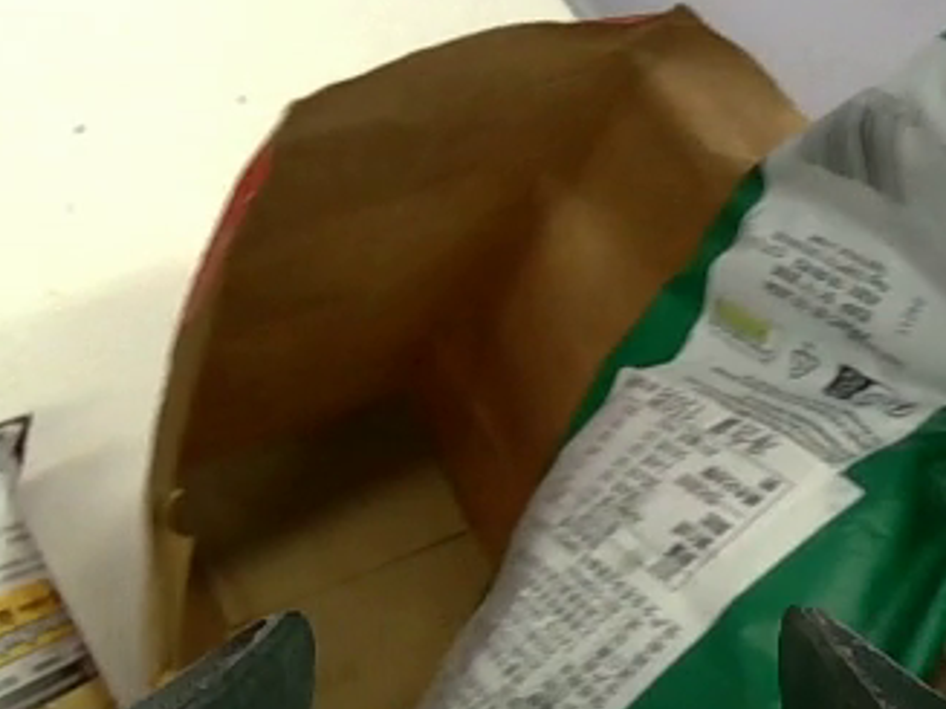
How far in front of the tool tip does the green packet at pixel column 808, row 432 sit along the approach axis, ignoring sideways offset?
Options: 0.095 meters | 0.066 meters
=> 0.066 meters
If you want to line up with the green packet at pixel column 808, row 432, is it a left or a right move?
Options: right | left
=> right
